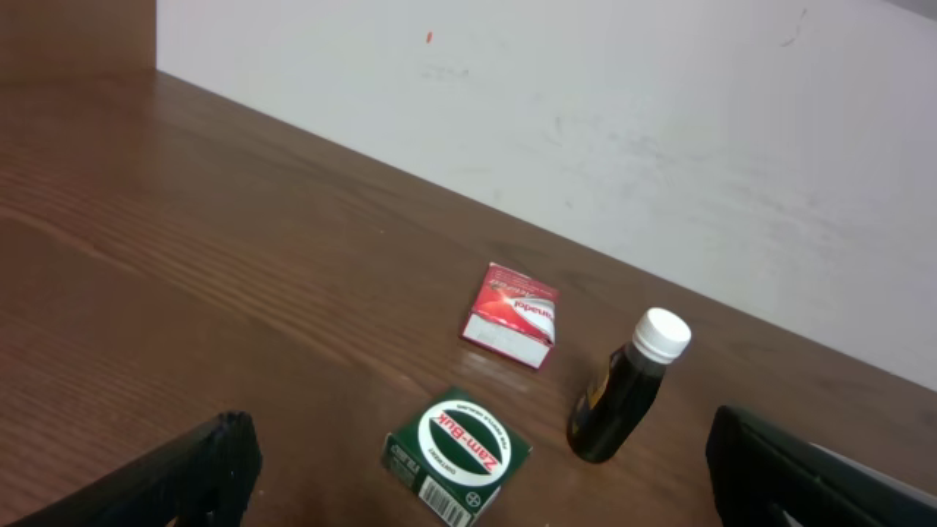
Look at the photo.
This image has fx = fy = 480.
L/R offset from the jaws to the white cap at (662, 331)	11 cm right
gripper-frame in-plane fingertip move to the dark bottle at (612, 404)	9 cm right, 14 cm down
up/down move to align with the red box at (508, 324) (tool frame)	13 cm down
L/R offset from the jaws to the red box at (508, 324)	3 cm right
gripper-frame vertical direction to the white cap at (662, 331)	down
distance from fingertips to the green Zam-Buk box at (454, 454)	18 cm
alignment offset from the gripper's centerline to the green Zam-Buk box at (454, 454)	1 cm left, 13 cm down
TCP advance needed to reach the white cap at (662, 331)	16 cm
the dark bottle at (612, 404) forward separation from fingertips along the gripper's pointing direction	16 cm
